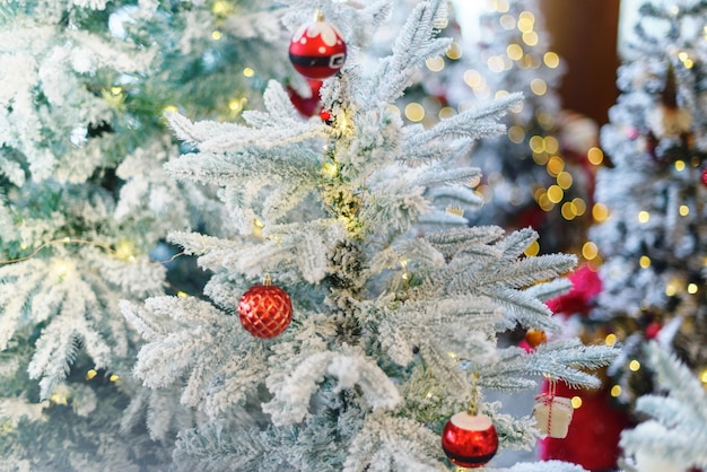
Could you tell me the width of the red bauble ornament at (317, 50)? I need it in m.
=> Approximately 0.07 m
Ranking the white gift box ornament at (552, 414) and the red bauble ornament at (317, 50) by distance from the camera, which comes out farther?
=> The white gift box ornament
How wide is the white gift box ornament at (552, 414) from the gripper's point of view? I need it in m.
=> Approximately 0.05 m
